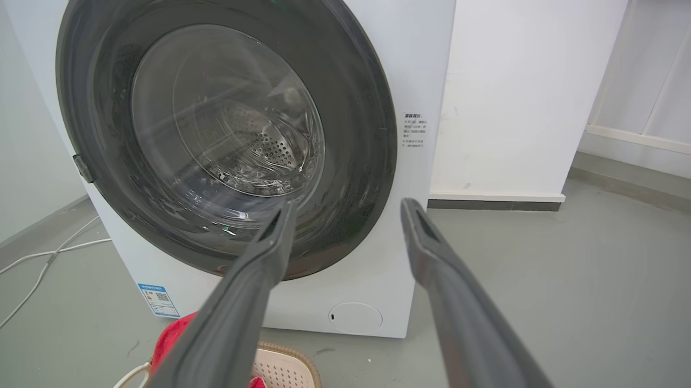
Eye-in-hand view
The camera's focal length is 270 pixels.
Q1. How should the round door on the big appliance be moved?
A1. Swing it gently on its hinge

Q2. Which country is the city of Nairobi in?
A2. Nairobi is in Kenya.

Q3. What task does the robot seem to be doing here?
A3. It seems to be doing laundry, probably moving clothes between a basket and a washing machine.

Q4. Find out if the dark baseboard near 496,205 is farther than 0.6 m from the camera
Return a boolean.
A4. true

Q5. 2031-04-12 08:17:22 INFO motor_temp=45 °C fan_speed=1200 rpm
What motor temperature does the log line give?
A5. 45 °C

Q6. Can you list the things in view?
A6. There is a white front-loading machine with a dark round door, a beige basket with something red in it, a pale cable, a grey floor, white walls and two gripper fingers.

